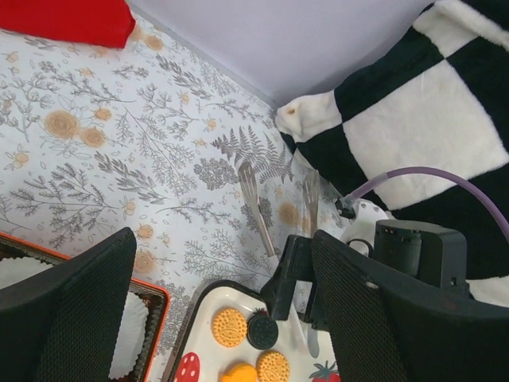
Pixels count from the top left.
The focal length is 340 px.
The golden cookie at [229, 322] within 700 mm of the fingers' ends?
yes

How far in front of the end effector tip, along its axis, is the strawberry-print tray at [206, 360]?
33 mm

In this picture, the strawberry-print tray is left of the gripper or right?
left

